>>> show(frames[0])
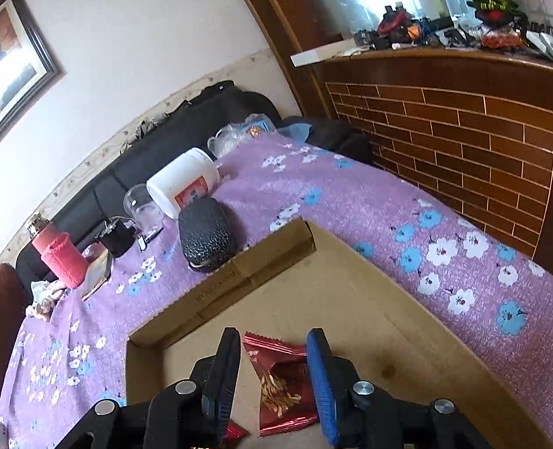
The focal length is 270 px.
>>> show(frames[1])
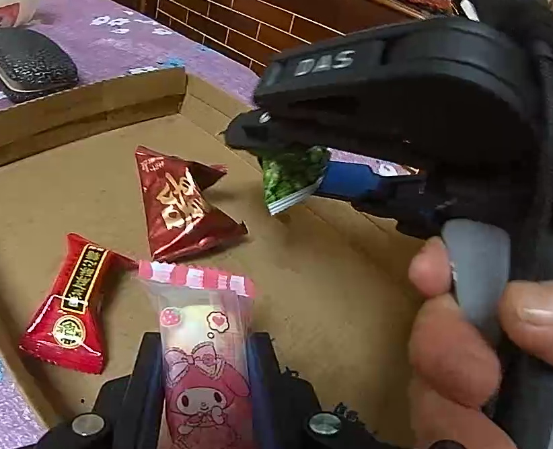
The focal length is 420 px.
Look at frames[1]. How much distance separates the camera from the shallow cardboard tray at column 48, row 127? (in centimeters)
23.8
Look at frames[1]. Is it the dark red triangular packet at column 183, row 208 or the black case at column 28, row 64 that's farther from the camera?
black case
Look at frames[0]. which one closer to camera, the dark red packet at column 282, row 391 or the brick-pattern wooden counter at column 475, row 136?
dark red packet
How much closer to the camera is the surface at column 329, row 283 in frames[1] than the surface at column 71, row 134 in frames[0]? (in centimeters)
101.4
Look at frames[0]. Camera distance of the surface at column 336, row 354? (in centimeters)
17.0
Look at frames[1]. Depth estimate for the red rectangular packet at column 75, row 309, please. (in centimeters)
15.3
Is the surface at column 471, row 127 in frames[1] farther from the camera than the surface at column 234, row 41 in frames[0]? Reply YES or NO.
NO.
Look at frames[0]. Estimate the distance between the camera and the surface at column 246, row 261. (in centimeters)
24.0
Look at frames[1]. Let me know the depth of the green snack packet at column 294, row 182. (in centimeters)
19.0
